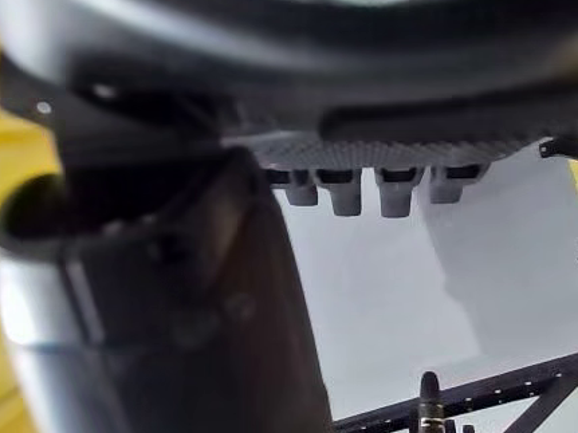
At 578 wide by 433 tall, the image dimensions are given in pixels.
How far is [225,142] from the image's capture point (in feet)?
0.213

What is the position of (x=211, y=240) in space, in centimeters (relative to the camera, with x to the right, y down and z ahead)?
(-1.0, 0.3, 5.4)

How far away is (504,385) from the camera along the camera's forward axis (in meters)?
0.614

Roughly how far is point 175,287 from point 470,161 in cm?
6.4

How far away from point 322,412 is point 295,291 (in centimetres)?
2.3

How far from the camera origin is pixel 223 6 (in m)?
0.056

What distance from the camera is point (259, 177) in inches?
2.53

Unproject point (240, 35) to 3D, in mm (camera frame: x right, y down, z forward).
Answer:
(-6, -24, 57)

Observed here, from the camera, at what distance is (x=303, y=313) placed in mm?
70

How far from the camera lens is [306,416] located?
6.5cm

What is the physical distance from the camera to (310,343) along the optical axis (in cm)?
7.0

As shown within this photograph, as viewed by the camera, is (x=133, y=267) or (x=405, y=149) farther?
(x=405, y=149)

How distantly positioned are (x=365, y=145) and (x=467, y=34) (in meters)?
0.022

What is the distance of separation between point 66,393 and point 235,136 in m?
0.043

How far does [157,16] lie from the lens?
0.185 feet

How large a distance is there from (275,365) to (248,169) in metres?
0.030

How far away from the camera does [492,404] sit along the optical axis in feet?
2.034

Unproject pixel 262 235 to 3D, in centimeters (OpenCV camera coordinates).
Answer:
(-0.4, 0.3, 6.1)
